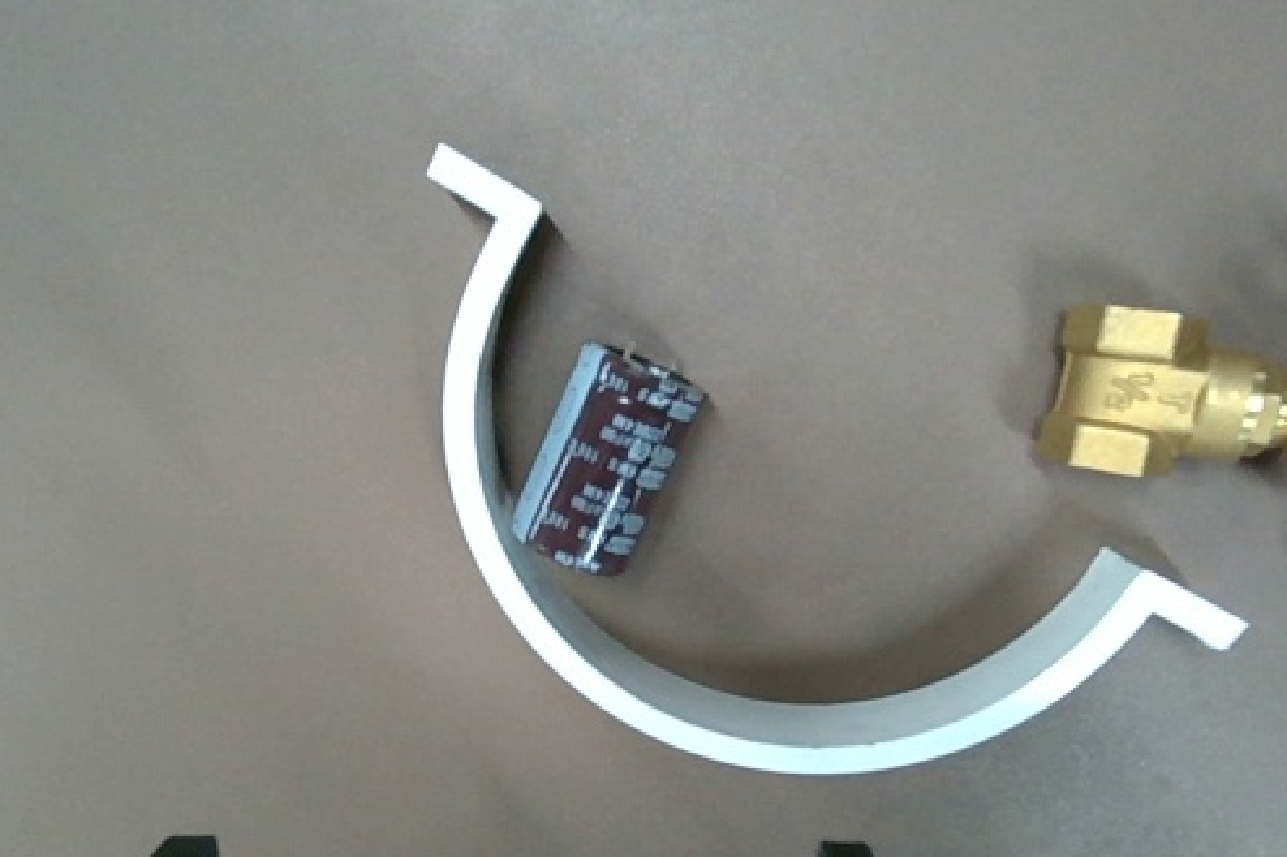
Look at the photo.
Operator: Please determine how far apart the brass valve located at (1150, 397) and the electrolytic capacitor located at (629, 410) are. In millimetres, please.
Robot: 105mm or so.
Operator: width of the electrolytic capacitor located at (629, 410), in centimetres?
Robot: My estimate is 2.8cm.
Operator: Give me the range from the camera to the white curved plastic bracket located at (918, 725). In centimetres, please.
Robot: 22.6cm, roughly.
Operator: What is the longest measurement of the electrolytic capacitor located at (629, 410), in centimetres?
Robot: Estimated 4.7cm.
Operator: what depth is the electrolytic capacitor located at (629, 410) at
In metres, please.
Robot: Close to 0.211m.
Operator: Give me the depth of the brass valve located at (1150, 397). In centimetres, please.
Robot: It's about 20.3cm away.
